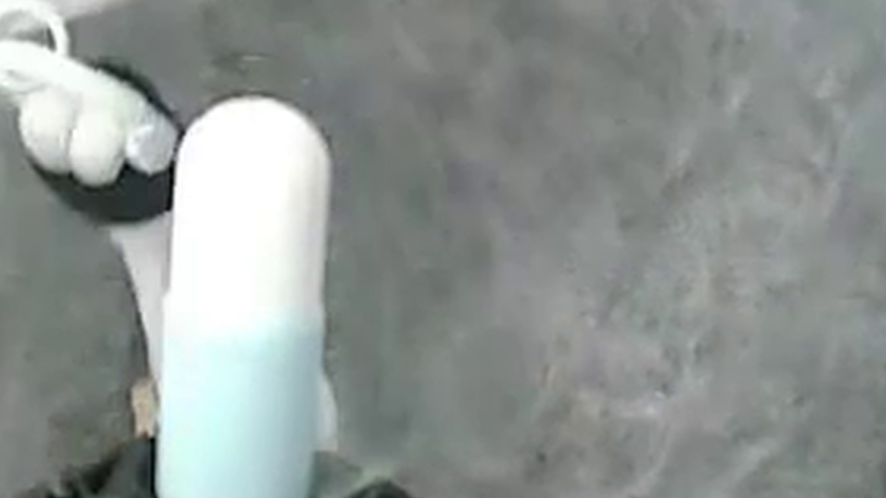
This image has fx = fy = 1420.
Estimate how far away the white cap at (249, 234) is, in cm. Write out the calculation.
Actual size ≈ 2.0 cm
Edge pixels: (243, 326), (258, 99)
Size in pixels = √((258 - 243)² + (326 - 99)²) = 227 px
Depth = focal length · actual size / size in pixels = 1420 · 2.0 / 227 = 12.5 cm
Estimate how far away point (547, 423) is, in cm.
29.8
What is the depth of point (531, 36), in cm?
32.3
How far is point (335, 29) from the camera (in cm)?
32.7
